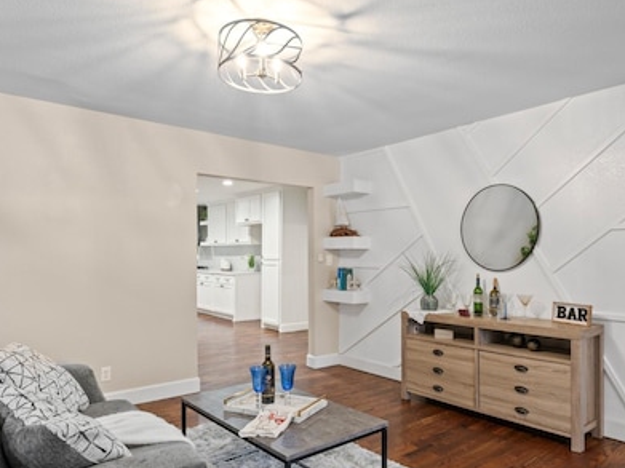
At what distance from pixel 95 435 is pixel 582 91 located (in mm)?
3534

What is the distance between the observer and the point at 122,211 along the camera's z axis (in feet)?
13.2

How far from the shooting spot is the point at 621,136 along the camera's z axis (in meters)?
3.11

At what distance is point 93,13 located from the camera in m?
2.42

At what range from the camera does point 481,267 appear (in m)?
3.95

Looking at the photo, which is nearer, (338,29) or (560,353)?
(338,29)

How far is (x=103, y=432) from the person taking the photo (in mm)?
1458

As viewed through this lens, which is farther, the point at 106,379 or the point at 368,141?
the point at 368,141

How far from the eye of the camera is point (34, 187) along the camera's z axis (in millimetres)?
3699

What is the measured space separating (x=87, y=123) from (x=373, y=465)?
3.30 metres

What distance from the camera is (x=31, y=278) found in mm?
3644

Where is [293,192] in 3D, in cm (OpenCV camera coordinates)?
(-30, -68, 819)

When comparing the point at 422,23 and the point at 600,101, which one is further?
the point at 600,101

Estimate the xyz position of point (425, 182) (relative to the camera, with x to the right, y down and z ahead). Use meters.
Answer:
(1.10, -0.48, 4.50)

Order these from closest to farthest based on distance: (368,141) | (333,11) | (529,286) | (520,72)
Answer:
(333,11) < (520,72) < (529,286) < (368,141)

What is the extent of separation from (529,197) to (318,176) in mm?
2376

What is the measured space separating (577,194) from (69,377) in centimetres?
343

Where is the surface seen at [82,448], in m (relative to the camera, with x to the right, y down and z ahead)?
(-0.65, 0.61, 1.34)

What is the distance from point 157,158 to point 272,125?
1.03 m

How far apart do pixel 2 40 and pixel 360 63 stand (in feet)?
6.40

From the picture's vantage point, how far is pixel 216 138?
4.55m

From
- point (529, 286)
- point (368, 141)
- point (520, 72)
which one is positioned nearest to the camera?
point (520, 72)

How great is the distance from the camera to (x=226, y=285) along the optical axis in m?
9.15
